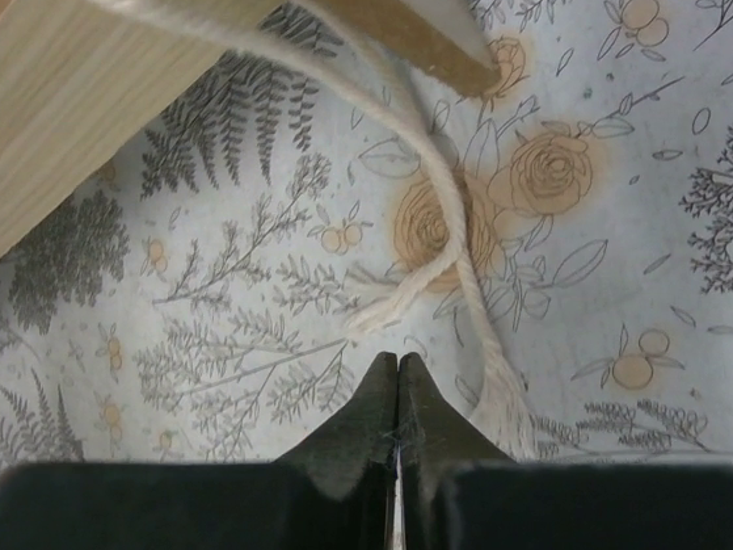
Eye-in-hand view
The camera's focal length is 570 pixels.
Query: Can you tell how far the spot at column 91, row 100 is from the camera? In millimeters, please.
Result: 151 mm
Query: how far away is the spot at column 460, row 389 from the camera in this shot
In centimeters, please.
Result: 19.7 cm
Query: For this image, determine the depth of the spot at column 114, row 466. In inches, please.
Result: 1.4 in
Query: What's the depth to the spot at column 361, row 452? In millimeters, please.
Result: 82 mm
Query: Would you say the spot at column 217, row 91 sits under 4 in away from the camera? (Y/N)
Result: N
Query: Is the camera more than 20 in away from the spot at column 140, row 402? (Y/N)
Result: N
